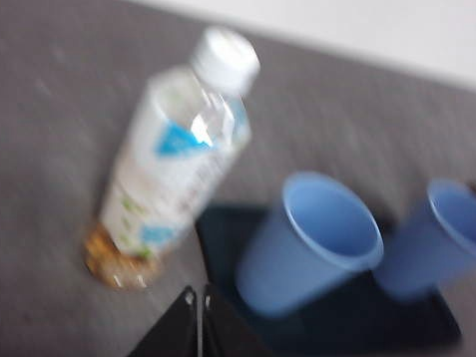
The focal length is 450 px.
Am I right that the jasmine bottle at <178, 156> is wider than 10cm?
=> No
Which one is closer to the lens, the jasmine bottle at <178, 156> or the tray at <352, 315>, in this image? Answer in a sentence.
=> The jasmine bottle is in front.
